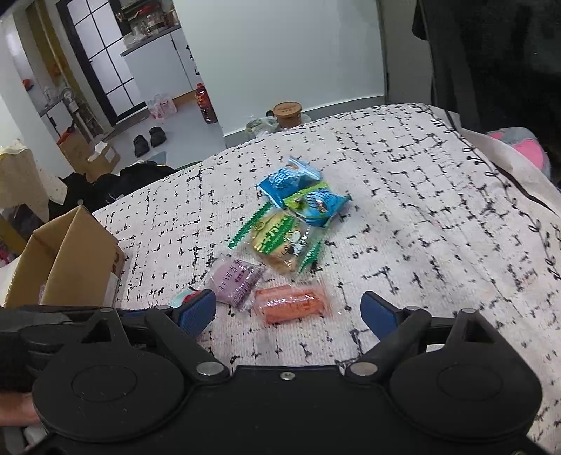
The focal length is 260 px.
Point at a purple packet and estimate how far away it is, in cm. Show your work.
Pixel: (235, 281)
Endpoints: (226, 304), (241, 259)
Apparent size = sqrt((241 - 226)^2 + (304 - 259)^2) = 47 px
True size ≈ 4.2 cm
Depth = focal length * true size / apparent size = 260 * 4.2 / 47 = 23.2 cm
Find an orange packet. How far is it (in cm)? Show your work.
Pixel: (289, 304)
Endpoints: (287, 285), (293, 320)
Apparent size = sqrt((293 - 287)^2 + (320 - 285)^2) = 36 px
True size ≈ 2.8 cm
Depth = focal length * true size / apparent size = 260 * 2.8 / 36 = 20.2 cm
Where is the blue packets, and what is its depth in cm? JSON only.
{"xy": [288, 180], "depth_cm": 27.1}
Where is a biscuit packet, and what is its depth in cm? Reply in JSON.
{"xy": [281, 242], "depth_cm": 23.1}
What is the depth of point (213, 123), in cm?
158.7
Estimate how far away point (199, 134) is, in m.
1.544
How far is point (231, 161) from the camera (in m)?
0.372
